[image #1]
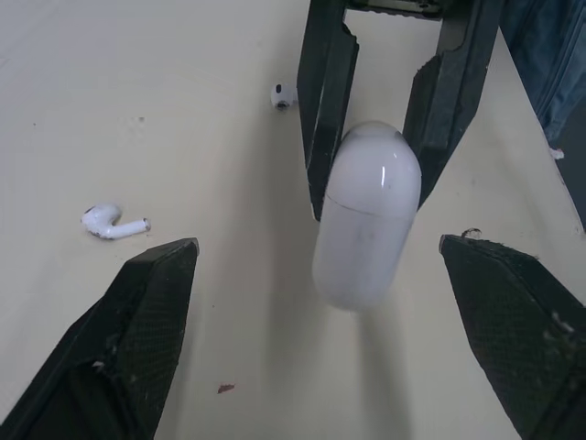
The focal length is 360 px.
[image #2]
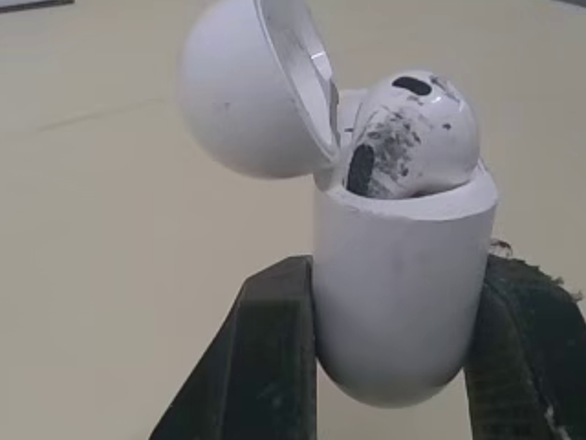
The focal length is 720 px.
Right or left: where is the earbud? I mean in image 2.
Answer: Right
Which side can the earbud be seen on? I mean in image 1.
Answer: Left
